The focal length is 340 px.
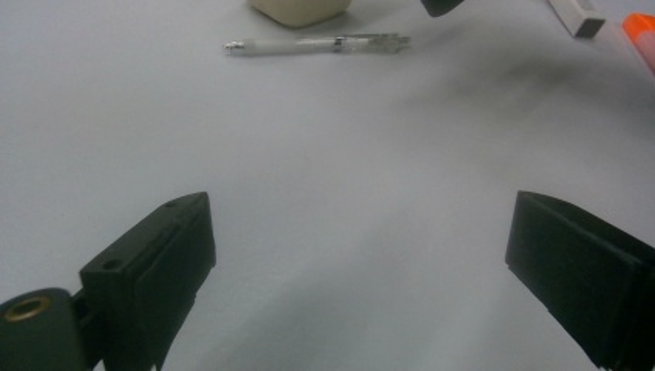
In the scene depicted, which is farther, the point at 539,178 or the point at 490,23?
the point at 490,23

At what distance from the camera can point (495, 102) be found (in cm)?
24.0

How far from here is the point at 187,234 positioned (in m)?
0.08

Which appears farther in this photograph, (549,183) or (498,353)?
(549,183)

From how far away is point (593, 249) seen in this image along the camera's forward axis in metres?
0.07

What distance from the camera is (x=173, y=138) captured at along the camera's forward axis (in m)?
0.19

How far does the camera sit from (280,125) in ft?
0.67

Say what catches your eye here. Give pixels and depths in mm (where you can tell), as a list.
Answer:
- pen (317, 45): 262 mm
- cup (298, 8)

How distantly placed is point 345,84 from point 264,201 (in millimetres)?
115

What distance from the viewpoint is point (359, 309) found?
13.9 cm

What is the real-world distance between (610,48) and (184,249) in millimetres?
402

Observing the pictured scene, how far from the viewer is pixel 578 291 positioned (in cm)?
7.1

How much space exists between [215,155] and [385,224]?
10.0cm

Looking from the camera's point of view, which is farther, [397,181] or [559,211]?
[397,181]

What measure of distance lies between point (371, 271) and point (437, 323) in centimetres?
3.4

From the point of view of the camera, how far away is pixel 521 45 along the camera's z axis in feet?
0.98

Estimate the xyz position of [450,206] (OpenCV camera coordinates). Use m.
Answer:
(0.064, 0.011, 0.176)

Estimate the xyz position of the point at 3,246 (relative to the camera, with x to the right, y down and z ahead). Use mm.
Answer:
(-139, 26, 143)
